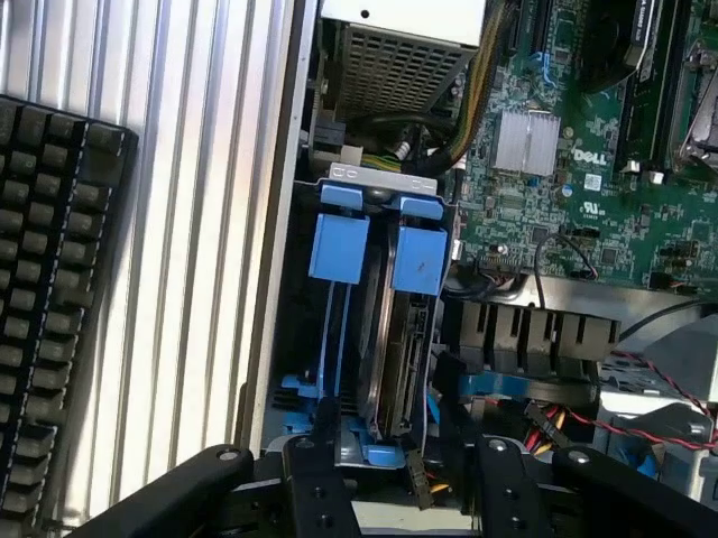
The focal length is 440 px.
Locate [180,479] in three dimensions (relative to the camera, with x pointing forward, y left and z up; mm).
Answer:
(90, 37, -42)

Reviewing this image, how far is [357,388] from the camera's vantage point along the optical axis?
0.22 metres

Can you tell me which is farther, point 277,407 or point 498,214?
point 498,214

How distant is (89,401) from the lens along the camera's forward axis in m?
0.33

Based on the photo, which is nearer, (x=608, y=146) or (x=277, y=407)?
(x=277, y=407)

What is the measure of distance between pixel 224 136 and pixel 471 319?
222mm

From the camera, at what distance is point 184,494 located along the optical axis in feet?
0.28

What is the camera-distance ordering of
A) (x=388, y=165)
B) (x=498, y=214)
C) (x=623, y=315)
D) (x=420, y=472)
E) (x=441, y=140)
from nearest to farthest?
1. (x=420, y=472)
2. (x=388, y=165)
3. (x=441, y=140)
4. (x=498, y=214)
5. (x=623, y=315)

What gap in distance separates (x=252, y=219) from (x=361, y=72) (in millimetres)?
160

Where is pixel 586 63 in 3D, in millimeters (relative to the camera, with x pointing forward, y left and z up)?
(301, -157, 145)

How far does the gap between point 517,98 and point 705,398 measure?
0.23 meters

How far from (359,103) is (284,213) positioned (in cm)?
11.6

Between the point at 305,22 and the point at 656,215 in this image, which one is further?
the point at 656,215

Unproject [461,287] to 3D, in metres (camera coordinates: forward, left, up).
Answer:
(0.326, -0.076, -0.010)

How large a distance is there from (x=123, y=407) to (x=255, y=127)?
0.771 ft

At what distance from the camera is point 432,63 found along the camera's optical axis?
190 mm

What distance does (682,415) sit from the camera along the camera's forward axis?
0.21 meters

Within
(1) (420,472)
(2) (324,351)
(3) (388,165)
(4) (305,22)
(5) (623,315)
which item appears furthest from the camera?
(5) (623,315)

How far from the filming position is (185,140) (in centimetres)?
32.4

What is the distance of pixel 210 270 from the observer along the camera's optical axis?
333 mm

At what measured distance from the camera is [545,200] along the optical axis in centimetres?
32.9

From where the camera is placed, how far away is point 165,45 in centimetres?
31.9

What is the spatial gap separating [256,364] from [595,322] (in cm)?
20.1
